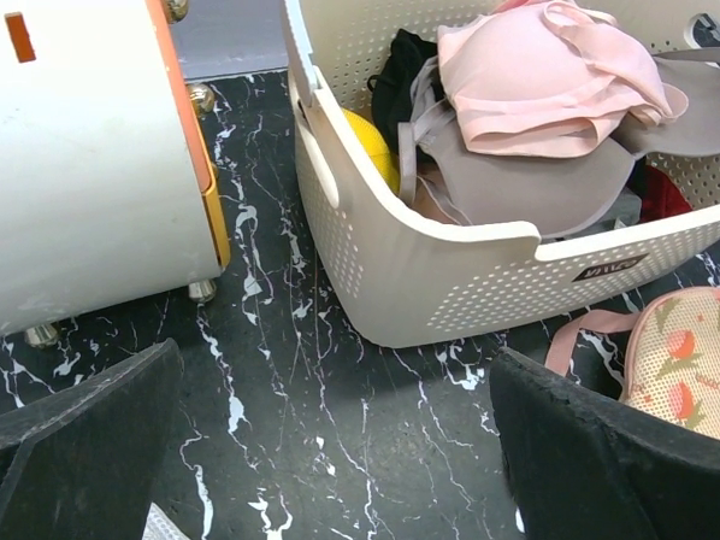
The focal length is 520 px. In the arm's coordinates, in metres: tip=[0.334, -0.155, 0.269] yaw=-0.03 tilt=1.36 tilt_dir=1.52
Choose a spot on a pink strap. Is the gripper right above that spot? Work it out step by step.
Pink strap: pixel (606, 322)
Spot straight below the gripper: (293, 486)
Offset right in the picture ≈ 0.270 m
Offset up in the picture ≈ 0.143 m
Picture right, in the arm's axes = (cos(yaw), sin(yaw)) = (cos(-0.03), sin(-0.03)) = (1.000, -0.030)
Picture up, in the arm's axes = (-sin(yaw), cos(yaw)) = (0.030, 1.000)
Move = offset right × picture right + offset up × picture up = 0.270 × (1.000, -0.030) + 0.143 × (0.030, 1.000) = (0.274, 0.135) m
New position = tip + move = (0.334, -0.155) + (0.274, 0.135) = (0.608, -0.020) m
Distance to move = √(0.274² + 0.135²) = 0.305 m
Lined up (within 0.02 m)? 0.305 ≥ 0.02, so no
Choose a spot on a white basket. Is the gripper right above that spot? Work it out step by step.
White basket: pixel (436, 282)
Spot straight below the gripper: (293, 486)
Offset right in the picture ≈ 0.075 m
Offset up in the picture ≈ 0.101 m
Picture right, in the arm's axes = (cos(yaw), sin(yaw)) = (cos(-0.03), sin(-0.03)) = (1.000, -0.030)
Picture up, in the arm's axes = (-sin(yaw), cos(yaw)) = (0.030, 1.000)
Move = offset right × picture right + offset up × picture up = 0.075 × (1.000, -0.030) + 0.101 × (0.030, 1.000) = (0.078, 0.099) m
New position = tip + move = (0.334, -0.155) + (0.078, 0.099) = (0.412, -0.056) m
Distance to move = √(0.078² + 0.099²) = 0.126 m
Lined up (within 0.02 m)? 0.126 ≥ 0.02, so no
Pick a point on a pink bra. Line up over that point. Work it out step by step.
Pink bra: pixel (549, 75)
Spot straight below the gripper: (293, 486)
Offset right in the picture ≈ 0.158 m
Offset up in the picture ≈ 0.254 m
Picture right, in the arm's axes = (cos(yaw), sin(yaw)) = (cos(-0.03), sin(-0.03)) = (1.000, -0.030)
Picture up, in the arm's axes = (-sin(yaw), cos(yaw)) = (0.030, 1.000)
Move = offset right × picture right + offset up × picture up = 0.158 × (1.000, -0.030) + 0.254 × (0.030, 1.000) = (0.166, 0.249) m
New position = tip + move = (0.334, -0.155) + (0.166, 0.249) = (0.500, 0.094) m
Distance to move = √(0.166² + 0.249²) = 0.299 m
Lined up to begin with (within 0.02 m)? 0.299 ≥ 0.02, so no
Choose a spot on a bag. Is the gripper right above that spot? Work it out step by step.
Bag: pixel (715, 358)
Spot straight below the gripper: (293, 486)
Offset right in the picture ≈ 0.325 m
Offset up in the picture ≈ 0.096 m
Picture right, in the arm's axes = (cos(yaw), sin(yaw)) = (cos(-0.03), sin(-0.03)) = (1.000, -0.030)
Picture up, in the arm's axes = (-sin(yaw), cos(yaw)) = (0.030, 1.000)
Move = offset right × picture right + offset up × picture up = 0.325 × (1.000, -0.030) + 0.096 × (0.030, 1.000) = (0.328, 0.086) m
New position = tip + move = (0.334, -0.155) + (0.328, 0.086) = (0.662, -0.069) m
Distance to move = √(0.328² + 0.086²) = 0.339 m
Lined up (within 0.02 m)? 0.339 ≥ 0.02, so no
